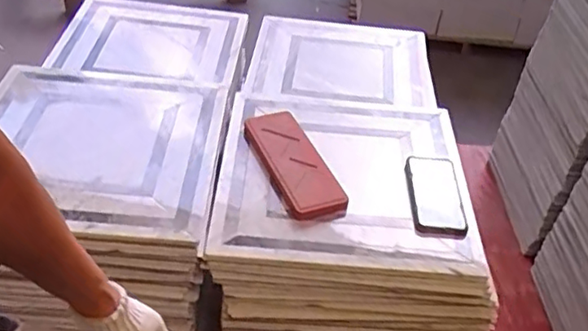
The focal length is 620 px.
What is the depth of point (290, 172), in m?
1.02
